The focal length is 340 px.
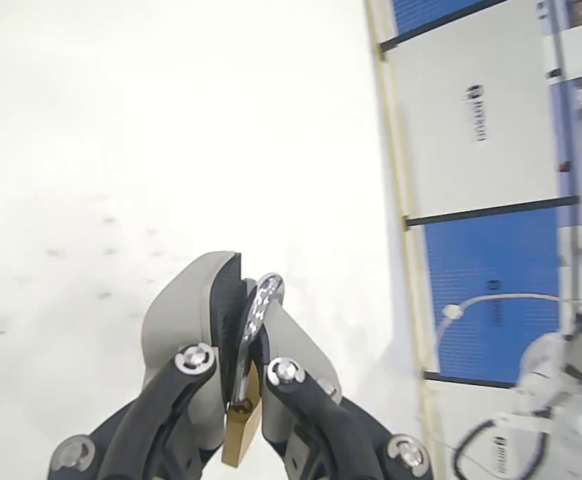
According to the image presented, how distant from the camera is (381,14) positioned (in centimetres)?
287.0

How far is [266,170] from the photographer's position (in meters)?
0.32

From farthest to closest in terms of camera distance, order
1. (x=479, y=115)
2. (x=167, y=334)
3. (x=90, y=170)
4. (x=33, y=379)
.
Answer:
(x=479, y=115), (x=90, y=170), (x=33, y=379), (x=167, y=334)

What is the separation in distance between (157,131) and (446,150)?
2915mm

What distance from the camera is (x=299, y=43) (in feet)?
1.29

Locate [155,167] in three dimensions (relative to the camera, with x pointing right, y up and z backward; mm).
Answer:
(-85, 47, -215)

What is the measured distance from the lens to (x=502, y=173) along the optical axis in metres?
2.62

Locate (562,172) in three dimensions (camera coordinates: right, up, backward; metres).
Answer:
(1.769, 0.438, -2.422)

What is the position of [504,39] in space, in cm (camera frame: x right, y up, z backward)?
(139.9, 131.2, -248.3)

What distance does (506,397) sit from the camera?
9.292 ft

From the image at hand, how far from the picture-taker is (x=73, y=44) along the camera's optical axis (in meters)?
0.18

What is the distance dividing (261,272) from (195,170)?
0.349 feet

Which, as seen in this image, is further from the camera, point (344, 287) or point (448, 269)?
point (448, 269)

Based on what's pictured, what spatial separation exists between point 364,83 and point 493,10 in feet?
8.58

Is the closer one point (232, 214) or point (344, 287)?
point (232, 214)

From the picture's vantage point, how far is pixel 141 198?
8.01 inches

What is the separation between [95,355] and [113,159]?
4.37 inches

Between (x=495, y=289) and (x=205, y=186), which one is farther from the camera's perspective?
(x=495, y=289)

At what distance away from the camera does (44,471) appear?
5.51 inches

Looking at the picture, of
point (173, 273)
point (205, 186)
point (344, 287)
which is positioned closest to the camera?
point (173, 273)

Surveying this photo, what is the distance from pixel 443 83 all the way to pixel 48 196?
3040mm

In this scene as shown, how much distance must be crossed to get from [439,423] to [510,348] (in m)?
1.06

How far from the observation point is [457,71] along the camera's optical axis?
2.66 meters
